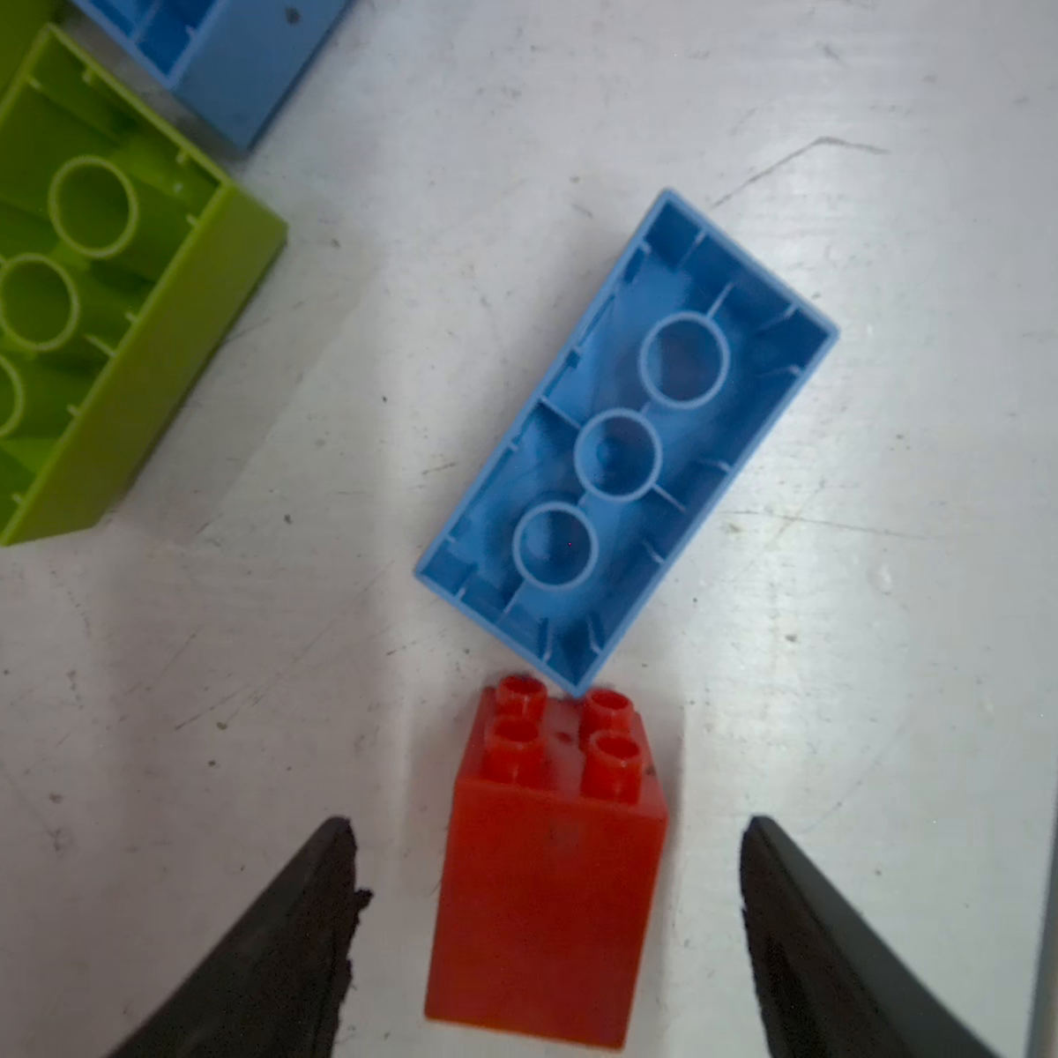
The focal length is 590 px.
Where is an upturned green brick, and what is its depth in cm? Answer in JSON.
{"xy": [59, 293], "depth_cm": 9.1}
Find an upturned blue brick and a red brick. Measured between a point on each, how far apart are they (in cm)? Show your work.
Upturned blue brick: pixel (628, 439), depth ≈ 9.0 cm
Red brick: pixel (548, 908), depth ≈ 8.9 cm
Offset in the image plane ≈ 6.7 cm
Depth offset = 9.0 - 8.9 = 0.1 cm
Distance = √(offset in the image plane² + depth offset²) = √(6.7² + 0.1²) = 6.7 cm
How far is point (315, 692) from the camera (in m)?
0.12
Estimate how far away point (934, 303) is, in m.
0.10
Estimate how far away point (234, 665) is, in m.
0.12
